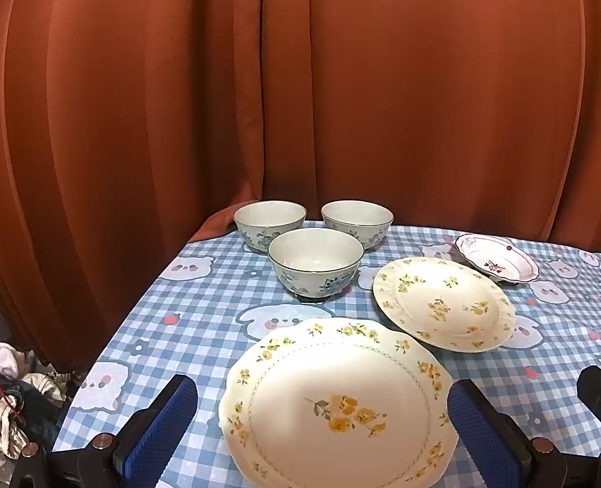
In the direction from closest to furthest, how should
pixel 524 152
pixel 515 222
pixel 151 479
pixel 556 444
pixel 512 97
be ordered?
1. pixel 151 479
2. pixel 556 444
3. pixel 512 97
4. pixel 524 152
5. pixel 515 222

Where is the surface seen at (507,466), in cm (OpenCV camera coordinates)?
(5.5, 5.7, 4.9)

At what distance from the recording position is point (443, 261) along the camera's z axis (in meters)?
0.443

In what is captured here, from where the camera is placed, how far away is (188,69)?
19.39 inches

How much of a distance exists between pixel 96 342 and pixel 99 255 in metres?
0.342

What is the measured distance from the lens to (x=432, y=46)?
44.8 centimetres

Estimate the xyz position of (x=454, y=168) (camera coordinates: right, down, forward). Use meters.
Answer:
(0.319, -0.170, 0.566)

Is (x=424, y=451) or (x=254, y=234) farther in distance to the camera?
(x=254, y=234)

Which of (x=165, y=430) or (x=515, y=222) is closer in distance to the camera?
(x=165, y=430)

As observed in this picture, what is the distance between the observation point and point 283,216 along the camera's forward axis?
556mm

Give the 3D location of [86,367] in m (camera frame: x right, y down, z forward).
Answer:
(-0.821, 0.421, 0.850)

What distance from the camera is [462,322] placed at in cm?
35.1

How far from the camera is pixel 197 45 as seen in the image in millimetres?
494

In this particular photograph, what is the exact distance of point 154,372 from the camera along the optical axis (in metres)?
0.291

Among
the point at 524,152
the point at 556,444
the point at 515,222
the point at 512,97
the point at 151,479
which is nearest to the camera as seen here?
the point at 151,479

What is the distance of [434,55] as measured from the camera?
1.497 feet

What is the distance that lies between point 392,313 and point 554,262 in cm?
53.4

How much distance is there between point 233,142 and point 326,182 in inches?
8.62

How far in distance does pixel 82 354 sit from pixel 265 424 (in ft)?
3.189

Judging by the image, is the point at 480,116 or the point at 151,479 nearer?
the point at 151,479

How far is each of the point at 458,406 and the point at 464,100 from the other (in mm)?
600

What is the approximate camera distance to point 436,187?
1.942ft

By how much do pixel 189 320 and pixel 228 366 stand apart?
0.103m
